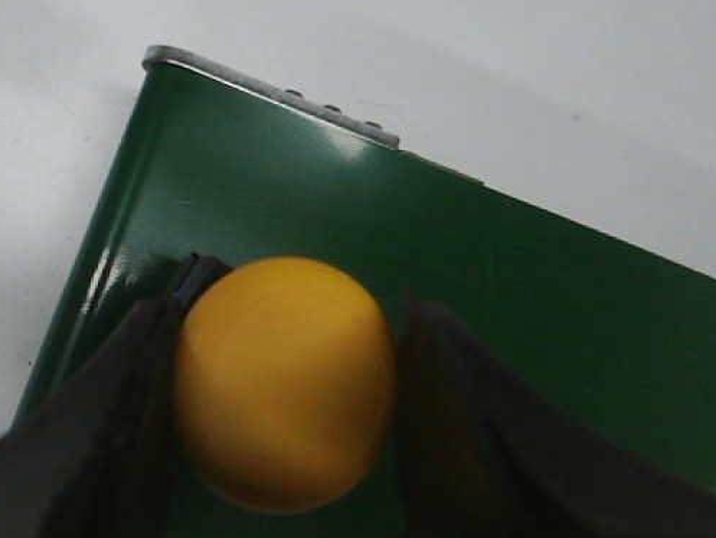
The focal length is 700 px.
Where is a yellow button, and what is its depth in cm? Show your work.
Location: (287, 374)
Edges: (285, 257), (285, 512)
Size in pixels = 512 - 257 = 255 px
Physical size ~ 4.2 cm
Depth = focal length * physical size / size in pixels = 700 * 4.2 / 255 = 11.5 cm
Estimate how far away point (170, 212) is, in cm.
20.1
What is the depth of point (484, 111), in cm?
31.4
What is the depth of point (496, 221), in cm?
22.9
